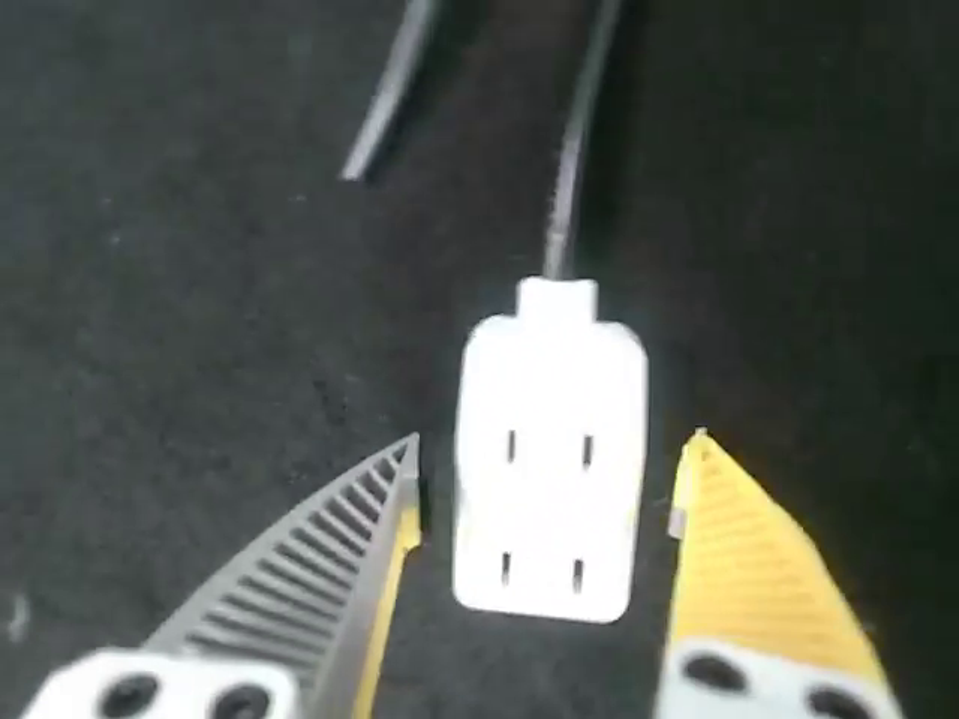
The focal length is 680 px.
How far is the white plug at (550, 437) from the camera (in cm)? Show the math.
Physical span ~ 5.3 cm
Endpoints: (535, 615), (565, 282)
Span in the image = sqrt((565 - 535)**2 + (615 - 282)**2) = 334 px
Distance from the camera = focal length * physical span / span in the image = 680 * 5.3 / 334 = 10.8 cm
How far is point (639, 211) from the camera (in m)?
0.12
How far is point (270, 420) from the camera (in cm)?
13.7
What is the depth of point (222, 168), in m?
0.13
